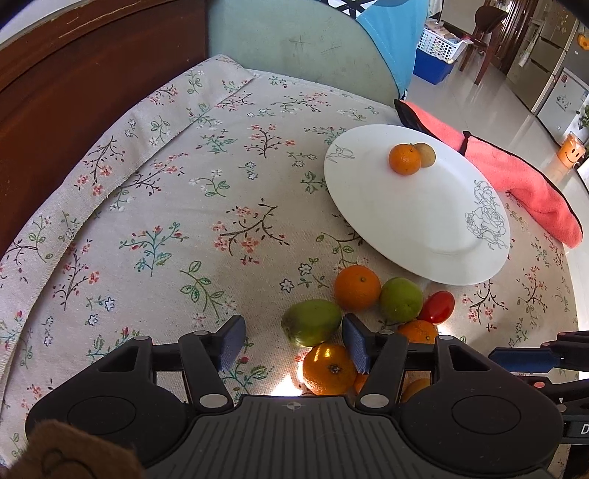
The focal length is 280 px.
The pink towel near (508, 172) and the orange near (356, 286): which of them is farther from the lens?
The pink towel, I'd say.

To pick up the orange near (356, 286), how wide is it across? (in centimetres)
3.0cm wide.

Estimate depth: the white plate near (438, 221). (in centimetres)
I'd say 22.9cm.

